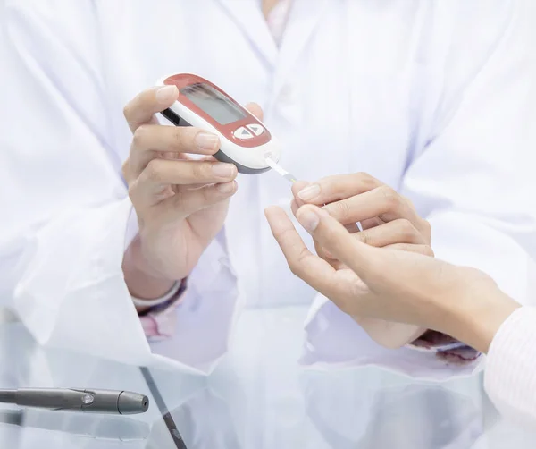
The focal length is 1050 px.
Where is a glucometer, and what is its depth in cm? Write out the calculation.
Position in the image: (223, 123)
Edges: (164, 77), (293, 181)
Apparent size = √((293 − 164)² + (181 − 77)²) = 166 px
Real size ≈ 10.3 cm
Depth = focal length × real size ÷ apparent size = 1050 × 10.3 ÷ 166 = 65.2 cm
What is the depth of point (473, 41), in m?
0.805
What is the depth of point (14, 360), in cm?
76.1
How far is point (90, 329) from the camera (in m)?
0.739
